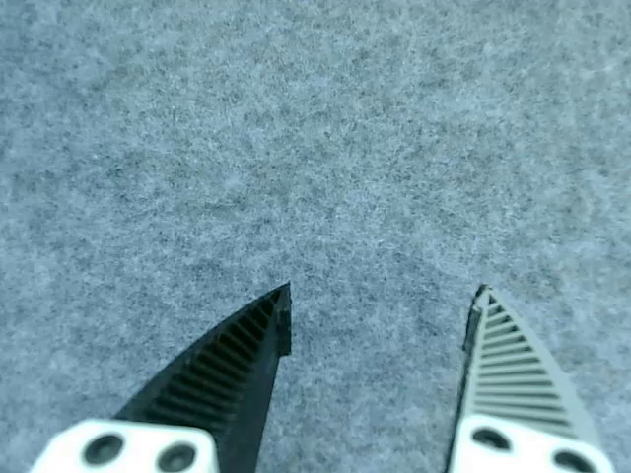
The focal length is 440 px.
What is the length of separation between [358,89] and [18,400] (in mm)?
140

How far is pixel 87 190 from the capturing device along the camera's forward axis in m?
0.137

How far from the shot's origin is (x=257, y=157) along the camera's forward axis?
0.137 m

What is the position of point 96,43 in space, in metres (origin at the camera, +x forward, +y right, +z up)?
(0.140, -0.069, 0.060)

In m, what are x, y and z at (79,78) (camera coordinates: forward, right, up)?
(0.139, -0.074, 0.049)

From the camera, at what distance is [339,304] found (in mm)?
134

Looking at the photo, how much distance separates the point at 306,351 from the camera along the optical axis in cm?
13.3

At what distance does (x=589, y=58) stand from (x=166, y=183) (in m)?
0.135

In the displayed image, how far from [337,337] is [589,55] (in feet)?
0.379

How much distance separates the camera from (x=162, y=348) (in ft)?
0.439

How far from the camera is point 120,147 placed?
0.138 meters

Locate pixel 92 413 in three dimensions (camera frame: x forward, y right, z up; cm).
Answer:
(13.3, -6.7, -5.2)

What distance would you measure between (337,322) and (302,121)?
0.204 ft

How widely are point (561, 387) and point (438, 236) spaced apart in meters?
0.062

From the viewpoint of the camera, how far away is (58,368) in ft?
0.440

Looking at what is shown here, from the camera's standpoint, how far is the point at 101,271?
0.136 meters

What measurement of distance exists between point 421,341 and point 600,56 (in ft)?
0.339

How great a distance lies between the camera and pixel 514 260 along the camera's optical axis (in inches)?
5.27
